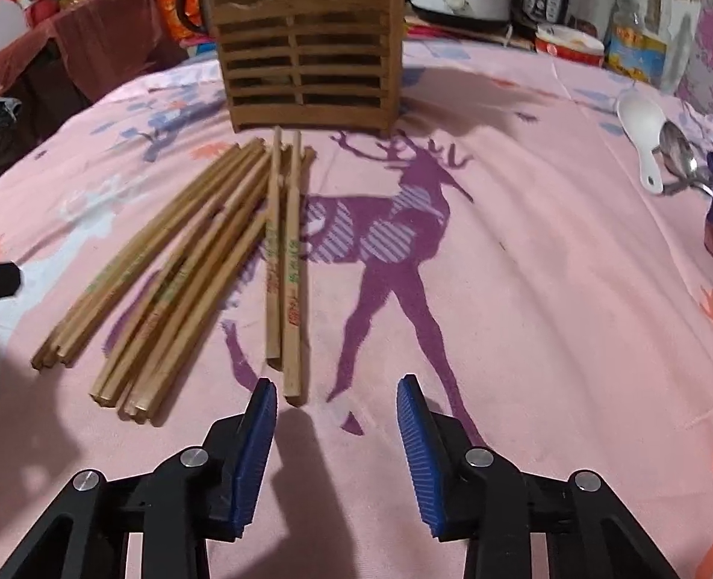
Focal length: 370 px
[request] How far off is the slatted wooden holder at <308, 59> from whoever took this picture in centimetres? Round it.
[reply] 24 cm.
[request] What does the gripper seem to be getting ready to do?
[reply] Pick up chopsticks, perhaps to put in the holder
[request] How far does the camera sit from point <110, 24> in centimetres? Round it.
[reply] 111 cm from the camera.
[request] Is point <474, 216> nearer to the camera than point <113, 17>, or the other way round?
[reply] Point <474, 216> is nearer.
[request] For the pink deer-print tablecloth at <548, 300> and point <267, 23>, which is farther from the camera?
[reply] Point <267, 23> sits farther back.
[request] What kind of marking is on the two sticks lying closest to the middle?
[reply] Green and red printed characters
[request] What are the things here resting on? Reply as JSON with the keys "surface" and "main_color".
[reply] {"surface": "cloth-covered table", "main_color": "pink"}
